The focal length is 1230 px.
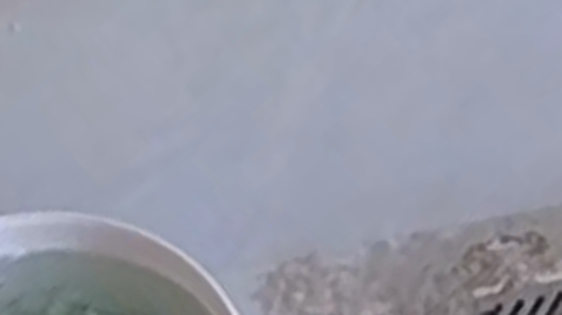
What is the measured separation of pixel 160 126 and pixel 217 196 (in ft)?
0.25

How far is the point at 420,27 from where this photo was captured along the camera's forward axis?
65.8 cm

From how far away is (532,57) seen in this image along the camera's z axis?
2.300 ft

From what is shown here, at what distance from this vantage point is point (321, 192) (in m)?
0.76

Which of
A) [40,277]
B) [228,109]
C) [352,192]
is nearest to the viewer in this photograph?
[40,277]

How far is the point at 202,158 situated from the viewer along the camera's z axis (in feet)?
2.30

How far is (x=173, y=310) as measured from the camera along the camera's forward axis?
23.94 inches

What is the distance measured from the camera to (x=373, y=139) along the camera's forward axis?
730mm

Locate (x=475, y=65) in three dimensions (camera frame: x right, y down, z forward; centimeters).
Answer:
(11.0, -5.2, 69.3)

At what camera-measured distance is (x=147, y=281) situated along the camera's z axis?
613mm

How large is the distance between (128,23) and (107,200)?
125 mm

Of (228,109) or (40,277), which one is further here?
(228,109)

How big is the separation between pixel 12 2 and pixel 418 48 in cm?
22.0

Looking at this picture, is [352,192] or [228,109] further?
[352,192]

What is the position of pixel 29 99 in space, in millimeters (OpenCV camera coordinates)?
(-129, -30, 633)

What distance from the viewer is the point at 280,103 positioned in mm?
684

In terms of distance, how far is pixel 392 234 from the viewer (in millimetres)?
830

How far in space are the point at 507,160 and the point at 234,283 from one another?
0.20 m

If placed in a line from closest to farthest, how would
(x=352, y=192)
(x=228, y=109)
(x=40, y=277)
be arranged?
1. (x=40, y=277)
2. (x=228, y=109)
3. (x=352, y=192)

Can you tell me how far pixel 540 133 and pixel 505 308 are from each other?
115 mm

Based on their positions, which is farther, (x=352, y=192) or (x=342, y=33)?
(x=352, y=192)

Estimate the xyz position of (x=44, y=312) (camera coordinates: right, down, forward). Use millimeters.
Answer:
(-117, 77, 607)

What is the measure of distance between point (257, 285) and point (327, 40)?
0.702 ft
